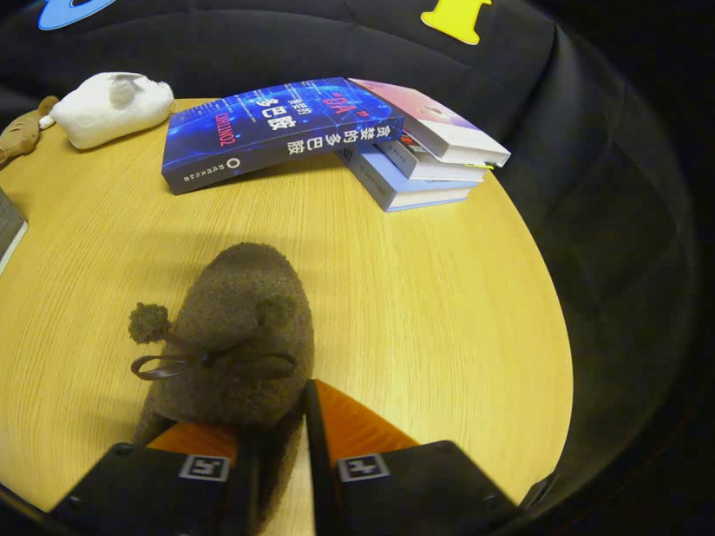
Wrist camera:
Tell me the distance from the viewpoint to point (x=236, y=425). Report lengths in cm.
Approximately 9.2 cm.
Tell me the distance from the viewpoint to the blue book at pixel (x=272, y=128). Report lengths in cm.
Approximately 25.5 cm.
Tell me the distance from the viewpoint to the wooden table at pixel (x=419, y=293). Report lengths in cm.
Approximately 26.0 cm.
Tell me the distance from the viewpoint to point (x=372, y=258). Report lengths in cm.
Approximately 26.9 cm.
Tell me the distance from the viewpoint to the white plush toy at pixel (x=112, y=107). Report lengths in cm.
Approximately 20.9 cm.
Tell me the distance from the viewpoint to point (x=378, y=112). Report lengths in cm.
Approximately 28.2 cm.
